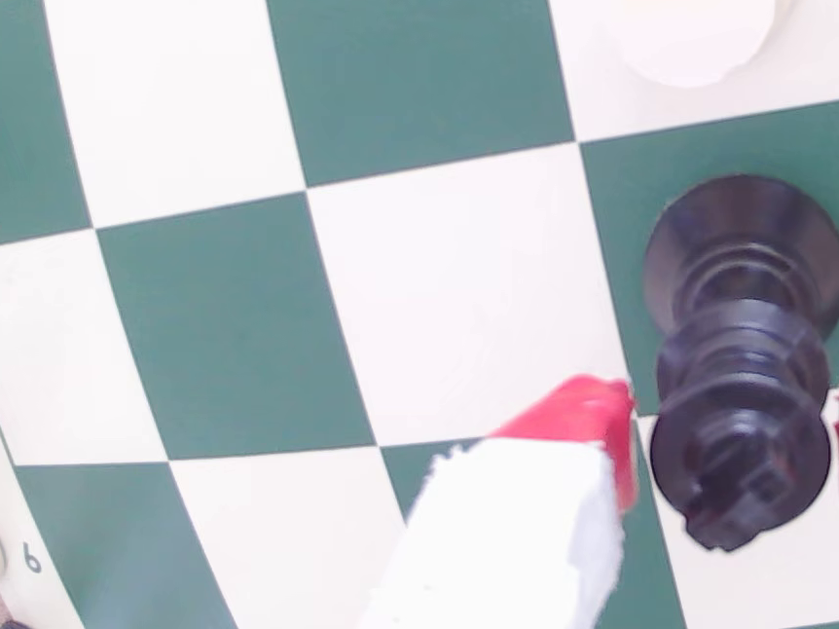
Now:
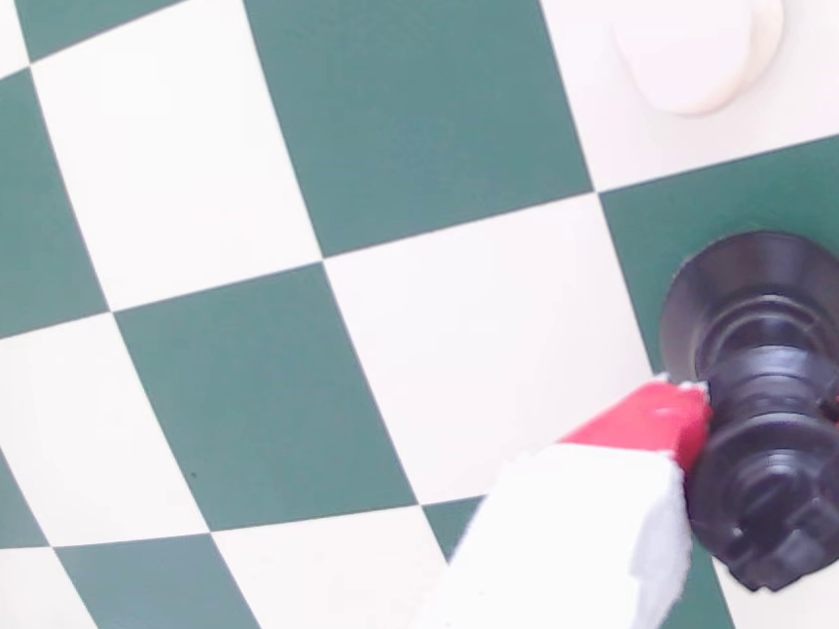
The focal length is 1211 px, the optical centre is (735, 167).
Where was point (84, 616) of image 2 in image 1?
out of view
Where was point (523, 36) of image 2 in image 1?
out of view
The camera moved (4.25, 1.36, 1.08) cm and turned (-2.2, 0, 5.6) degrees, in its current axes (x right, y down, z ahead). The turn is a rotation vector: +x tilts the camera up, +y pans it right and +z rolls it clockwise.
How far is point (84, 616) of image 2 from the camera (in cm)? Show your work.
Match in image 1: out of view, so can't triangulate
Depth by eye ≈ 16.4 cm
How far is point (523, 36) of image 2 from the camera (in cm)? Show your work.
Match in image 1: out of view, so can't triangulate
Depth by eye ≈ 13.7 cm
